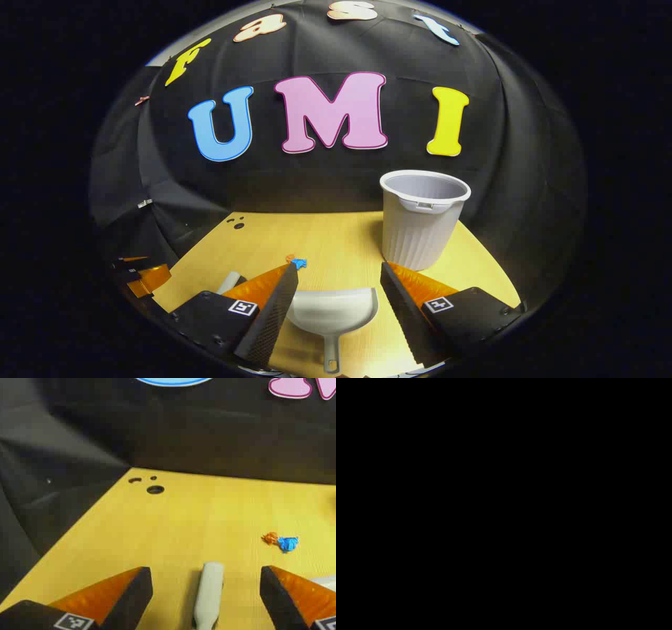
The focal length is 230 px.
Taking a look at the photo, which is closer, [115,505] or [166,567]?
[166,567]

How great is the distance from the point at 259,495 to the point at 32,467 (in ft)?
2.224

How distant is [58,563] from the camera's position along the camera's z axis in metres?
0.403

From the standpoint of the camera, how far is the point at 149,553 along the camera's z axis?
429mm

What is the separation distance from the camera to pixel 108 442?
63.6 centimetres

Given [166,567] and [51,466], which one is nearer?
[166,567]

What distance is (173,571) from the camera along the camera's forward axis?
0.389 m

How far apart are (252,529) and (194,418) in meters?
0.325

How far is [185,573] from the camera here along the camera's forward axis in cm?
38.3

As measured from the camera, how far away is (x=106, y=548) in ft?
1.457

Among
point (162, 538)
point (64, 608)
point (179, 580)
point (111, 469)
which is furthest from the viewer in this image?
point (111, 469)

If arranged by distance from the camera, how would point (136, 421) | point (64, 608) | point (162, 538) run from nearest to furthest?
point (64, 608) < point (162, 538) < point (136, 421)

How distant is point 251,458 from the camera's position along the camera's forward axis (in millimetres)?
560

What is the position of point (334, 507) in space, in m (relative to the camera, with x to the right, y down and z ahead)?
(0.421, 0.029, 0.478)

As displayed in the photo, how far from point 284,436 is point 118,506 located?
1.506 ft

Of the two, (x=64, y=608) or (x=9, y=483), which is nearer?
(x=64, y=608)

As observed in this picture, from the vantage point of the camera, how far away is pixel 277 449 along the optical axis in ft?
1.710

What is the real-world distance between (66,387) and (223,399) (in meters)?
0.434

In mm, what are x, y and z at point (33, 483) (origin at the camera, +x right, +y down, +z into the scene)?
(-440, -55, 652)

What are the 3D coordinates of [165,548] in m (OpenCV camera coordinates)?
(-0.006, 0.098, 0.440)

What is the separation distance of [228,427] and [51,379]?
52.6 cm

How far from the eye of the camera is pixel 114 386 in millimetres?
493

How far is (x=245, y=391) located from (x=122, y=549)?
464mm
